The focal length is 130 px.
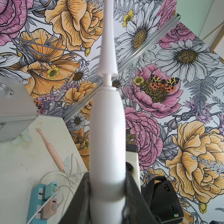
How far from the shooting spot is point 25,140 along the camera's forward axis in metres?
0.547

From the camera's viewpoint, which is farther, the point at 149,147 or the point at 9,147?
the point at 149,147

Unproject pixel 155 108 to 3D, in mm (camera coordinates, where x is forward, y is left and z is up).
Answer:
(764, -256, 19)

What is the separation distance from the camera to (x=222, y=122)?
0.654m

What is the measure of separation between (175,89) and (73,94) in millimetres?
615

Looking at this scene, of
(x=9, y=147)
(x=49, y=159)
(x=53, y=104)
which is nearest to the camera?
(x=9, y=147)

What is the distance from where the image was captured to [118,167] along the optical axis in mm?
79

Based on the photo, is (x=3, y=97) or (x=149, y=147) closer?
(x=3, y=97)

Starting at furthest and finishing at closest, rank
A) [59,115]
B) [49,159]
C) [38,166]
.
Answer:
1. [59,115]
2. [49,159]
3. [38,166]

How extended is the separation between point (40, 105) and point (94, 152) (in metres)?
0.745

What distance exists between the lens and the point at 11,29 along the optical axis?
1.187 feet

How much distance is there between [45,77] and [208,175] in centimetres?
89.5

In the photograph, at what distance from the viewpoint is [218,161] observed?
0.646 m

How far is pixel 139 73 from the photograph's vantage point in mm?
816

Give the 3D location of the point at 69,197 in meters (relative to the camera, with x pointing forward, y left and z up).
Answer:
(0.575, 0.187, -0.352)

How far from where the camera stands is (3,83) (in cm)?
40.9

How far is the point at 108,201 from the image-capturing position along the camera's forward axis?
0.078 m

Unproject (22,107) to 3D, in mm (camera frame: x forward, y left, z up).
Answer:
(421, 298, 15)

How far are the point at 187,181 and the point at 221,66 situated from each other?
585mm

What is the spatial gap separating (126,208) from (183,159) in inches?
29.00

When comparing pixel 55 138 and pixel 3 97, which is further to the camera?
pixel 55 138

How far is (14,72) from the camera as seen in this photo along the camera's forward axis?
18.45 inches

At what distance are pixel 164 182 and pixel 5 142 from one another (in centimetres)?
54.8
